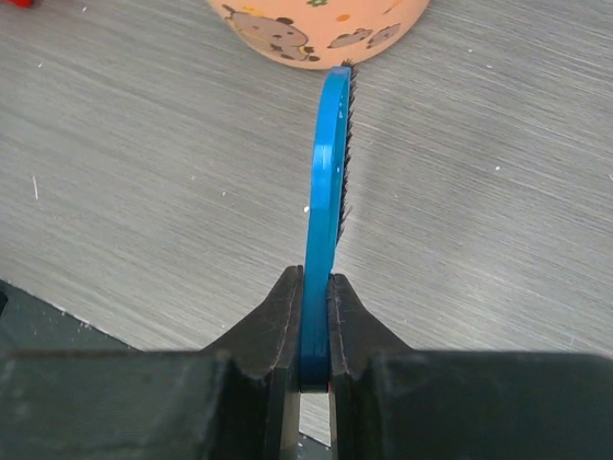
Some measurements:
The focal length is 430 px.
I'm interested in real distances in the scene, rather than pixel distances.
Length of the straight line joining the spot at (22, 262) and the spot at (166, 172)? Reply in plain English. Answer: About 179 mm, straight-line.
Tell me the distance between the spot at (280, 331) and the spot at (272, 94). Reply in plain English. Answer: About 345 mm, straight-line.
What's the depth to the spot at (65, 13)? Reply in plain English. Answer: It's roughly 439 mm from the lens.
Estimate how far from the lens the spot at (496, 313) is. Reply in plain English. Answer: Estimated at 365 mm.
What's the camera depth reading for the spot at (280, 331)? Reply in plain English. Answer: Looks like 92 mm.
